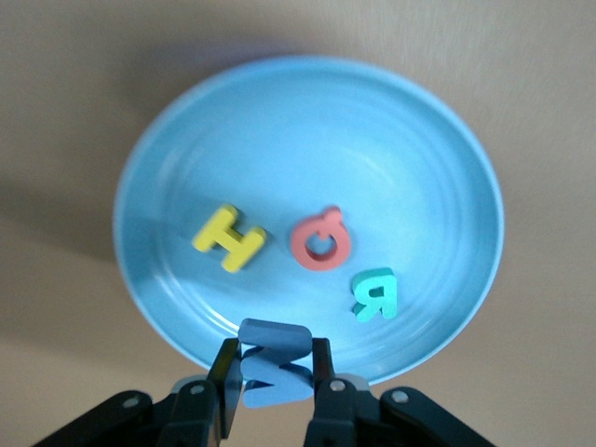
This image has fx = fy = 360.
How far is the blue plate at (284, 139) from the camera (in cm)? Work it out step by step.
Physical size ≈ 18.6 cm
Edges: (117, 199), (503, 233)
Size in pixels = √((503 - 117)² + (233 - 199)²) = 387 px
Depth = focal length · physical size / size in pixels = 360 · 18.6 / 387 = 17.3 cm
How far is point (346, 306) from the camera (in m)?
0.223
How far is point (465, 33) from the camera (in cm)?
15.9
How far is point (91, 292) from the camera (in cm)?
22.5
